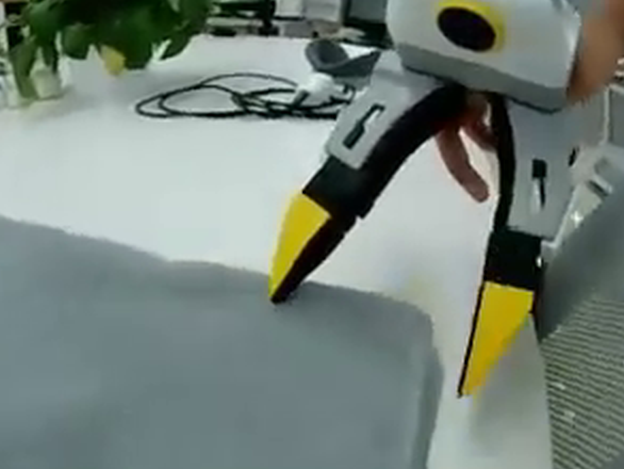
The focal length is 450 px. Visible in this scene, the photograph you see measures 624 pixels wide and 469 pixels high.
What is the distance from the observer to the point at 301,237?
0.675 ft

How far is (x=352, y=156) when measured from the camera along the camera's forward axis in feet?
0.68

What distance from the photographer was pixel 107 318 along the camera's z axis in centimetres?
21.1

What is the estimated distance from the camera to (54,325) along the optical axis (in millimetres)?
203

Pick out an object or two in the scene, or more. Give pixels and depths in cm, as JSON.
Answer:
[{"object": "grey towel", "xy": [90, 384], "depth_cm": 17.3}, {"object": "potted plant", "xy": [101, 1], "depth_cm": 53.5}]

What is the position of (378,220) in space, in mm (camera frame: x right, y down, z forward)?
(50, -11, 343)

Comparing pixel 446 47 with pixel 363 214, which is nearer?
pixel 446 47

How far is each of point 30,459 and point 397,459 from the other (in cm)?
14.7

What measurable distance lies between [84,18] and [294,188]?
0.44m

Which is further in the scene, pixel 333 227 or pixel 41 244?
pixel 41 244

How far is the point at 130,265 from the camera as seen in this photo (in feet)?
0.83

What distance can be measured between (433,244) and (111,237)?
22.6 centimetres

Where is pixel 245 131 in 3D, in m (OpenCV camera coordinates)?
(-0.074, -0.122, 0.514)

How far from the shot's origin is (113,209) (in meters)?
0.32

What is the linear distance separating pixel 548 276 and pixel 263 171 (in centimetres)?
25.2

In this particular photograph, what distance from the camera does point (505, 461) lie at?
0.541 ft

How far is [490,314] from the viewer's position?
16.5cm
